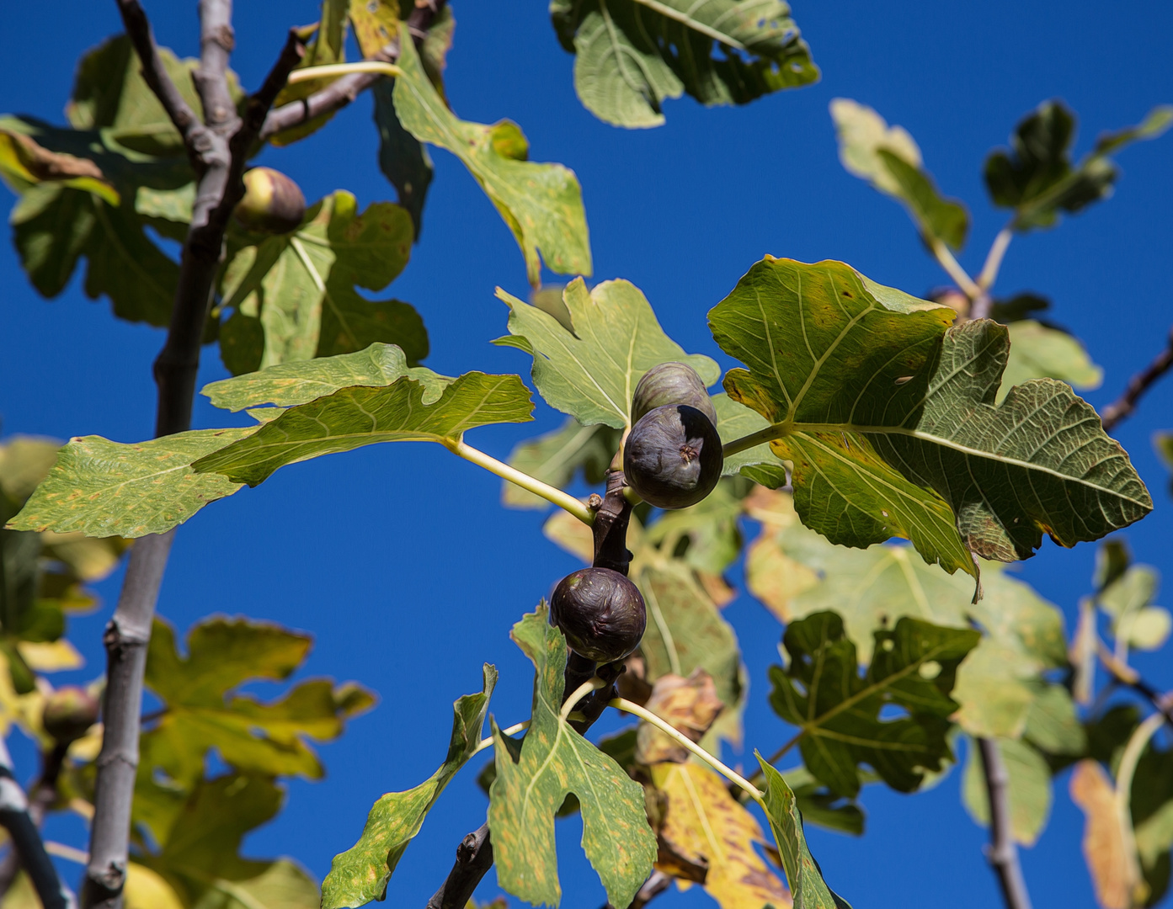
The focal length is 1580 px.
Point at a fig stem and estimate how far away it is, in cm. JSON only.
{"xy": [690, 746], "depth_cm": 60.3}
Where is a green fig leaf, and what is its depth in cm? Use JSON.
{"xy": [596, 348], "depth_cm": 66.6}
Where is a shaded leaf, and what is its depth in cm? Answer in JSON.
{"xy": [918, 420], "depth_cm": 56.4}
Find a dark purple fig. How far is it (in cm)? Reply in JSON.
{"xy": [672, 456], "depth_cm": 56.7}
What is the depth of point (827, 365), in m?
0.572
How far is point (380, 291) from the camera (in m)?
0.884
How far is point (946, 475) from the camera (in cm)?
57.1
